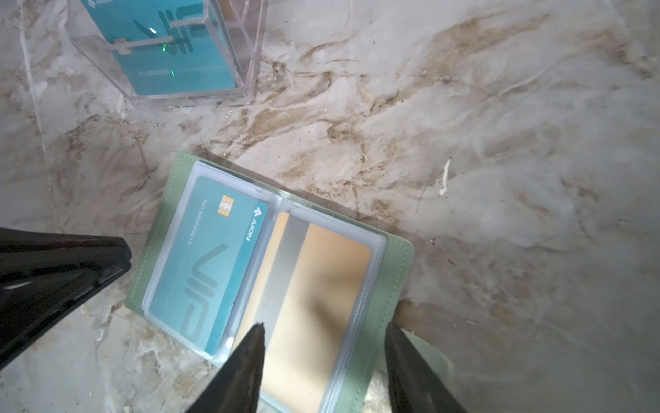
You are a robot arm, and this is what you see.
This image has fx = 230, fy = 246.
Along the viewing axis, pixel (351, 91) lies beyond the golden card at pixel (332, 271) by 22 millimetres.
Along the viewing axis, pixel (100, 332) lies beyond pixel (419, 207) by 42 millimetres.
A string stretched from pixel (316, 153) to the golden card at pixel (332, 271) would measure 65 millimetres.
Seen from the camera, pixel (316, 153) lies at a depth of 141 millimetres.
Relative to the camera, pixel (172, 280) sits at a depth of 141 millimetres.
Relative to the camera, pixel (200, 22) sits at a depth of 122 millimetres.
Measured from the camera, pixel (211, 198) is 141 millimetres away.
